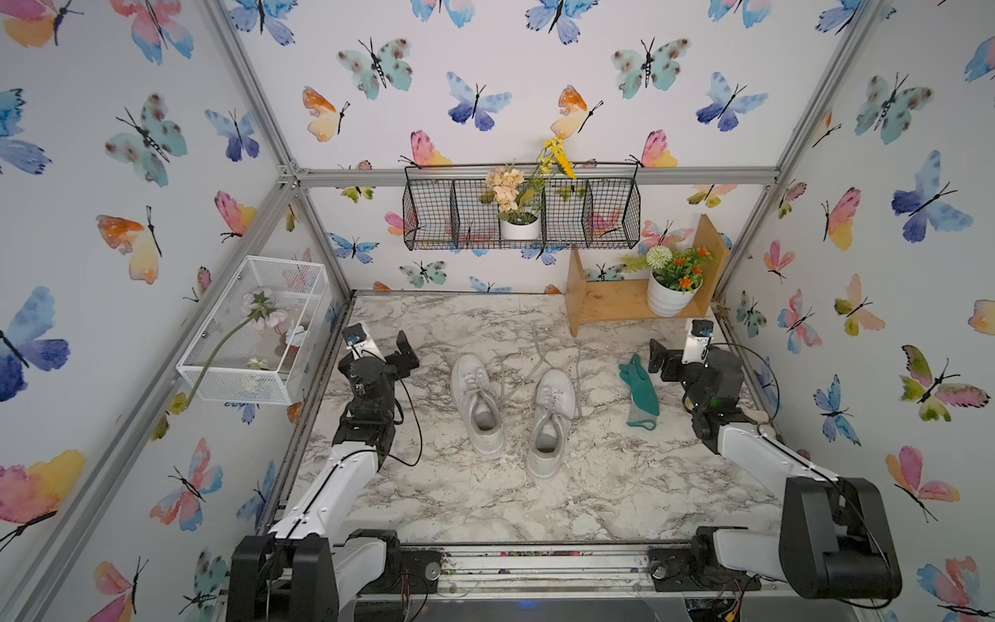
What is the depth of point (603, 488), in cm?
85.8
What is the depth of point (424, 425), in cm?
95.1
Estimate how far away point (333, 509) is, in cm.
47.4
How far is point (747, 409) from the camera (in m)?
0.980
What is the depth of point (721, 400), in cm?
68.0
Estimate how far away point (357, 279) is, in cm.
123.7
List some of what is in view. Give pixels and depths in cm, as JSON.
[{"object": "white pot orange flowers", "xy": [674, 276], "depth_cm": 99.9}, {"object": "white wire mesh basket", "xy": [279, 309], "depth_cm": 76.6}, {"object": "wooden shelf stand", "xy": [589, 301], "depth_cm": 113.0}]
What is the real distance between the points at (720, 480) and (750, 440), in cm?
36.2
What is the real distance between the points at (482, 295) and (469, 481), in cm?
59.2
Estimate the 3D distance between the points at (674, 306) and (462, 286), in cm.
63.7
